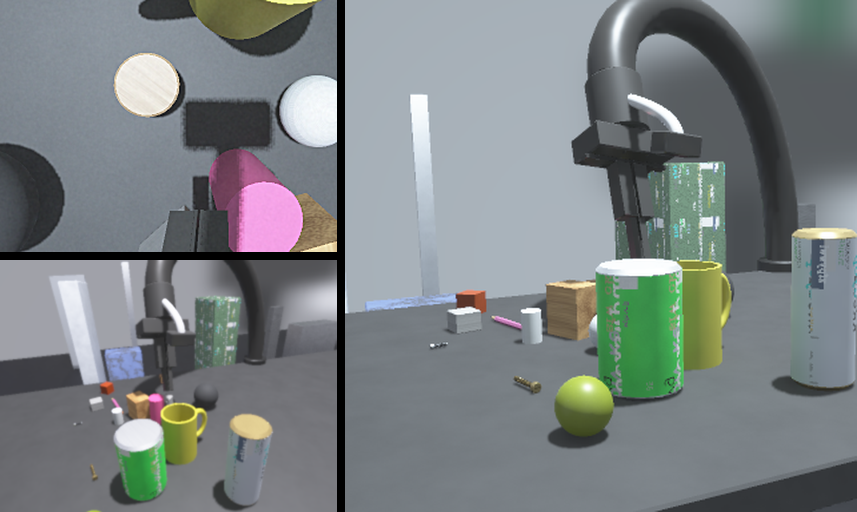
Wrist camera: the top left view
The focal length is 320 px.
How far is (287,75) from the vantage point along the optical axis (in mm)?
195

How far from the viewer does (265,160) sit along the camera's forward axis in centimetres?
20.4

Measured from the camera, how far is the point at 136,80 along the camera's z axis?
171 millimetres

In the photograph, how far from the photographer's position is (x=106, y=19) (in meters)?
0.196

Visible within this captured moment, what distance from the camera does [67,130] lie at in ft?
0.679

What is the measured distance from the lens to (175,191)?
0.688 ft

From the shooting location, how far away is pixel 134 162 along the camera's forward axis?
0.683ft

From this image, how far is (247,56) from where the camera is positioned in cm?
19.5
